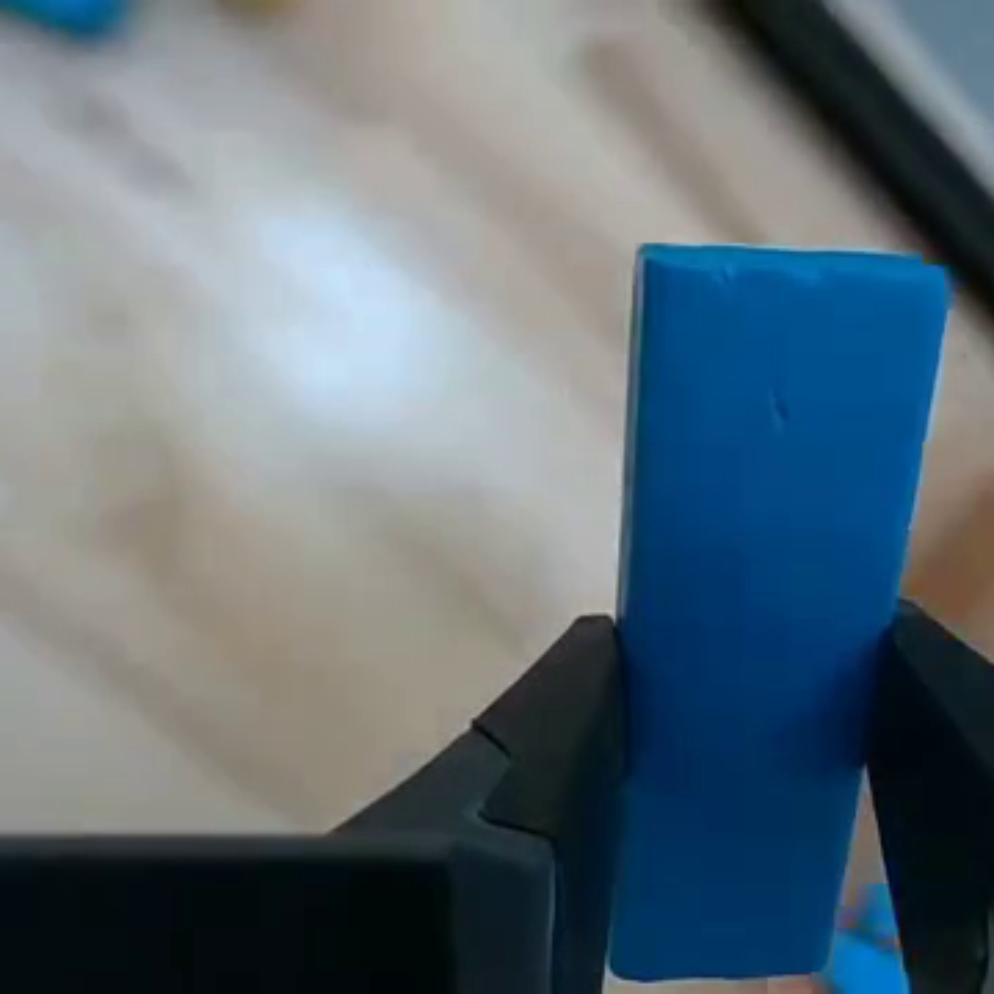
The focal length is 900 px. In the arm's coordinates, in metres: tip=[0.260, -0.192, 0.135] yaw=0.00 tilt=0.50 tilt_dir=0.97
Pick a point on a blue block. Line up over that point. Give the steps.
Blue block: at (777, 583)
Where the gripper would land: (709, 653)
Gap right in the picture ≈ -0.001 m
Gap up in the picture ≈ 0.009 m
Picture right, in the arm's axes = (cos(yaw), sin(yaw)) = (cos(0.00), sin(0.00)) = (1.000, 0.000)
Picture up, in the arm's axes = (-sin(yaw), cos(yaw)) = (0.000, 1.000)
Move = gap right * picture right + gap up * picture up = -0.001 * (1.000, 0.000) + 0.009 * (0.000, 1.000) = (-0.001, 0.009) m
Target = tip + move = (0.260, -0.192) + (-0.001, 0.009) = (0.259, -0.183) m
Length of the move = sqrt((-0.001)^2 + 0.009^2) = 0.009 m
Lined up before moving (within 0.02 m)? 0.009 < 0.02, so yes
